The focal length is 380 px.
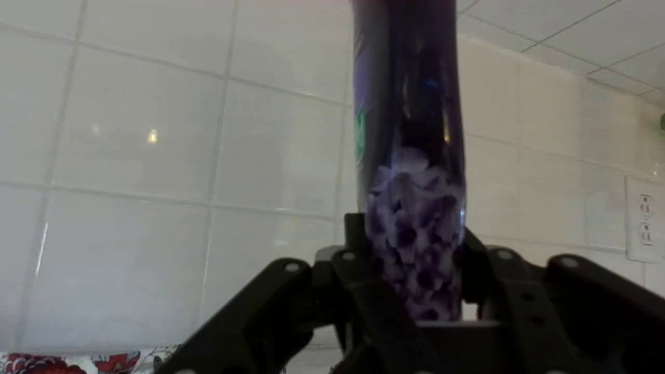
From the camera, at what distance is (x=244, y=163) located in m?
0.326

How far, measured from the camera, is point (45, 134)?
275 mm

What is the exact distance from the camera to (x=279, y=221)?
0.332 meters

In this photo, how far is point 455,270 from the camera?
133mm

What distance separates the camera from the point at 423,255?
0.424 feet

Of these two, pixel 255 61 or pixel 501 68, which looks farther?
pixel 501 68

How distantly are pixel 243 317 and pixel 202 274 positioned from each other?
0.226m

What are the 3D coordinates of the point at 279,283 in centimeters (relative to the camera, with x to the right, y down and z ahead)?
(-1.6, 2.7, 10.9)

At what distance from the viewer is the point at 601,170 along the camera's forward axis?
49.7 cm

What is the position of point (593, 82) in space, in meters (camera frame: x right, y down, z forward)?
(0.346, -0.144, 0.512)

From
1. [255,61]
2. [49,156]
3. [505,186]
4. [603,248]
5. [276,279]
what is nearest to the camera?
[276,279]

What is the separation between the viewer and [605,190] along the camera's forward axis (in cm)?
49.4

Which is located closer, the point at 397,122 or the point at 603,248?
the point at 397,122

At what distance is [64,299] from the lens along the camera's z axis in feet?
0.875

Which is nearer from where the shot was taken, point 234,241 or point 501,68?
point 234,241

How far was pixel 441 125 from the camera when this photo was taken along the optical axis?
12.7 cm

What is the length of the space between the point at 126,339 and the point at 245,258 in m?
0.102

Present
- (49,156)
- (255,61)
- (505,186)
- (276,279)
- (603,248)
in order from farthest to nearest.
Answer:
1. (603,248)
2. (505,186)
3. (255,61)
4. (49,156)
5. (276,279)

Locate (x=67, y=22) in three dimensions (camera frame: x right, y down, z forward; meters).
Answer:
(-0.202, -0.127, 0.288)

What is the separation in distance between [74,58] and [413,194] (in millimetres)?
292

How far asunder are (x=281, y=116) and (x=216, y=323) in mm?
271

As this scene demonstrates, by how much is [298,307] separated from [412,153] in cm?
6.1

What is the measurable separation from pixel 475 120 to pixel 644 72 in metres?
0.250
